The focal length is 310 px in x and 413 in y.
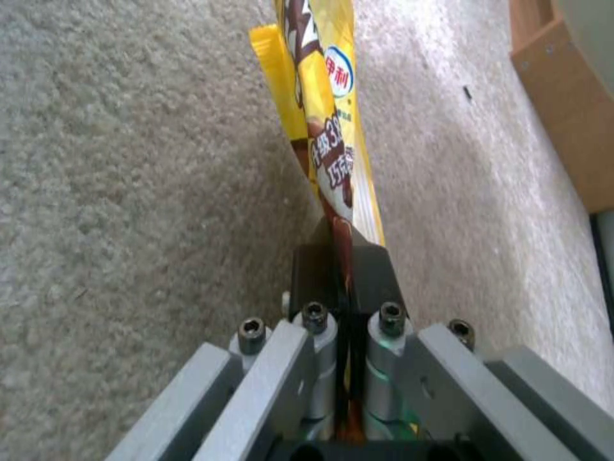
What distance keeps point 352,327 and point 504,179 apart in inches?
12.41

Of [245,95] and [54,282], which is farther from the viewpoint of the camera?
[245,95]

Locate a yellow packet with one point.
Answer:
(329, 127)

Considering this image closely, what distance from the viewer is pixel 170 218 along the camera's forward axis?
110mm

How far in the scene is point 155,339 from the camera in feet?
0.326

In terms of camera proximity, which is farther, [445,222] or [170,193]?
[445,222]

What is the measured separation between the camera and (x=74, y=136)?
0.318 ft

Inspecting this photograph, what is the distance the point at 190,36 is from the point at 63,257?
0.082 metres

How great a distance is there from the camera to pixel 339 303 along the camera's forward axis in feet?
0.342

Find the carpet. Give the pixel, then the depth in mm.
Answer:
(128, 160), 106 mm

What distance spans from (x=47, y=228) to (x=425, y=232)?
0.656ft

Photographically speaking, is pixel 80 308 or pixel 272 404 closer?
pixel 272 404

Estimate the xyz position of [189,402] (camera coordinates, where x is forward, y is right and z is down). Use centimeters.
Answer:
(6.8, -2.6, 2.9)

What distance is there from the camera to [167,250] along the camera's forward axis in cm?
10.7

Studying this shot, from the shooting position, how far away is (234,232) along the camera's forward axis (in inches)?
4.91

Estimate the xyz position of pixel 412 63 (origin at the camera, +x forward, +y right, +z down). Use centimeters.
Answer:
(25.5, 8.6, -10.3)

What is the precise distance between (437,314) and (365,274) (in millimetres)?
112

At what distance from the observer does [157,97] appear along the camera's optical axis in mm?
117

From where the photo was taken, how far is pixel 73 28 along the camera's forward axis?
0.340 feet
